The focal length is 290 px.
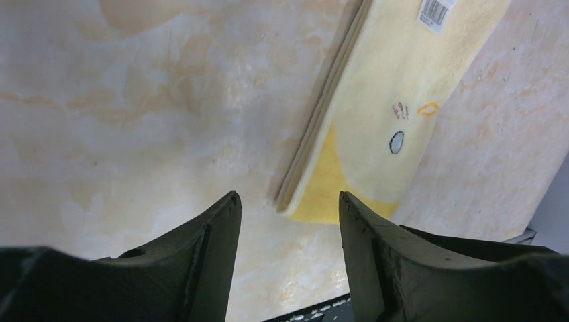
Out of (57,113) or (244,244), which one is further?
(244,244)

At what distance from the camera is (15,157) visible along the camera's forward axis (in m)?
0.131

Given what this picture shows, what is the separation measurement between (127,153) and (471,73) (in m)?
0.320

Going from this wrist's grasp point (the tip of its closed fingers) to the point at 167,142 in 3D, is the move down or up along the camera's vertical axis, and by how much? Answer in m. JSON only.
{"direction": "up", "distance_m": 0.030}

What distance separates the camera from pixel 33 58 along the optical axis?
0.396ft

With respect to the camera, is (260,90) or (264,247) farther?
(264,247)

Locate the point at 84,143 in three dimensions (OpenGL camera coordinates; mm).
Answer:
(-102, 9, -142)

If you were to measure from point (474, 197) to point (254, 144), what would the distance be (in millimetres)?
383

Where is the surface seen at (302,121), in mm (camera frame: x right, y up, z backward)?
(10, 28, -207)

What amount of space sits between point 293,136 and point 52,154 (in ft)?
0.450

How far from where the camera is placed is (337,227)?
0.276m

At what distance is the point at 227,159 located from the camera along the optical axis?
0.187m

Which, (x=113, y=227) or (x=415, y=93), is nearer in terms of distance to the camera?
(x=113, y=227)

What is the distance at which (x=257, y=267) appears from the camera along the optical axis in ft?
0.793

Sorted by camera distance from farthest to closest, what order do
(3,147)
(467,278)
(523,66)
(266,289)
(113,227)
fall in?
(523,66) → (266,289) → (113,227) → (3,147) → (467,278)

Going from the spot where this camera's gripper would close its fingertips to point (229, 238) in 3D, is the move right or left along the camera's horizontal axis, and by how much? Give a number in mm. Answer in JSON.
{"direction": "left", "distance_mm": 25}

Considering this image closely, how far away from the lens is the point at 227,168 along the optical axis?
190mm

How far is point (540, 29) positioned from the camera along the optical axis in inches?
13.15

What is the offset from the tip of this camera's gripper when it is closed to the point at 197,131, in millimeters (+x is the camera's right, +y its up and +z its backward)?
(-54, 37, -20)

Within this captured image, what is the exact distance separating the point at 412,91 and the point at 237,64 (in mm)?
148

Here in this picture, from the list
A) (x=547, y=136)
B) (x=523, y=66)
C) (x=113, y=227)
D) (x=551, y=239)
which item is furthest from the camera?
(x=551, y=239)

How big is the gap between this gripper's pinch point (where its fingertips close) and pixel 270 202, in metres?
0.074

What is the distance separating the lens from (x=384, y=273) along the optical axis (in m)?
0.078

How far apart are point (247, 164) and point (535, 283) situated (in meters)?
0.172

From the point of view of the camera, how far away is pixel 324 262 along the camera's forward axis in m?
0.288

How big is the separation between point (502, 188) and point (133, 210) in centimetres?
54.1

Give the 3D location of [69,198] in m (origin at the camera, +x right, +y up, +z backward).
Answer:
(-0.114, -0.020, -0.148)
